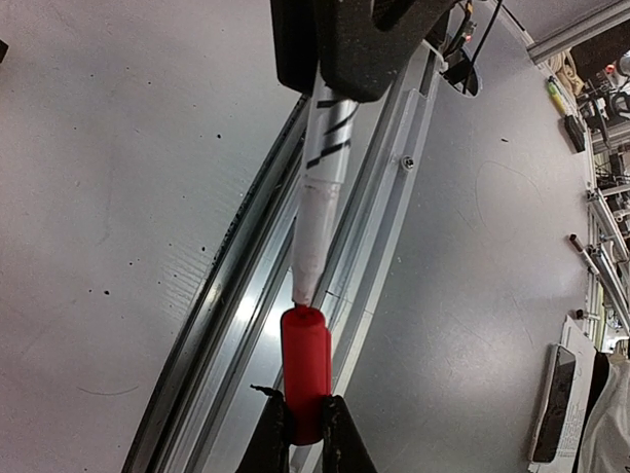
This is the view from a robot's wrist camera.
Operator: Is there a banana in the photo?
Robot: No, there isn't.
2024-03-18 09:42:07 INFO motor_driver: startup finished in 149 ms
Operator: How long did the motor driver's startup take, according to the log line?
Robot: 149 ms
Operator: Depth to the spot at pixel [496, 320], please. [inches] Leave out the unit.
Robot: 12.1
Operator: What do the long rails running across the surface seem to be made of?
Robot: They seem to be made of metal.
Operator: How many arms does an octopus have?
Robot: Eight arms
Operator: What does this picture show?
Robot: A close view from a robot or hand-held gripper shows a white marker-like object with a red end, above a grey surface with metal rails running across it.
